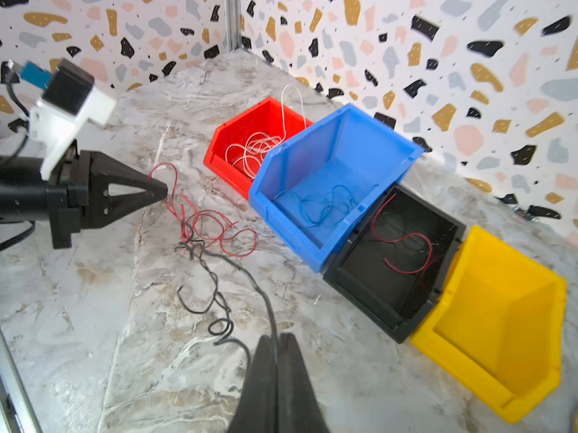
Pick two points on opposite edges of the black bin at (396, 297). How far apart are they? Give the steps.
Actual size ≈ 18.4 cm
Opposite edges: (361, 310), (439, 209)
Size in the image = √((439 − 361)² + (310 − 209)²) = 128 px
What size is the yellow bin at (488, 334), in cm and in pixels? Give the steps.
Actual size ≈ 18.6 cm
Opposite edges: (466, 386), (540, 265)
Size in the image = √((540 − 466)² + (386 − 265)²) = 142 px
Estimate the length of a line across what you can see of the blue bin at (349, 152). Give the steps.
Actual size ≈ 25.2 cm
Opposite edges: (276, 233), (374, 118)
Size in the image = √((374 − 276)² + (233 − 118)²) = 151 px
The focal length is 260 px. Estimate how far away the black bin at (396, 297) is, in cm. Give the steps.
Depth = focal length × actual size ÷ size in the image = 260 × 18.4 ÷ 128 = 37.4 cm
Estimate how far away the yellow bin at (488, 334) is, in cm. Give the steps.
Depth = focal length × actual size ÷ size in the image = 260 × 18.6 ÷ 142 = 34.1 cm
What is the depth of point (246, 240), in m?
0.419
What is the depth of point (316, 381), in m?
0.316
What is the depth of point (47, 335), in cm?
31.9
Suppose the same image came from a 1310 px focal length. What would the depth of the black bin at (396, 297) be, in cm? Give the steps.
Depth = focal length × actual size ÷ size in the image = 1310 × 18.4 ÷ 128 = 188.3 cm
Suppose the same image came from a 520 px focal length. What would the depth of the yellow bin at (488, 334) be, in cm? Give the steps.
Depth = focal length × actual size ÷ size in the image = 520 × 18.6 ÷ 142 = 68.1 cm
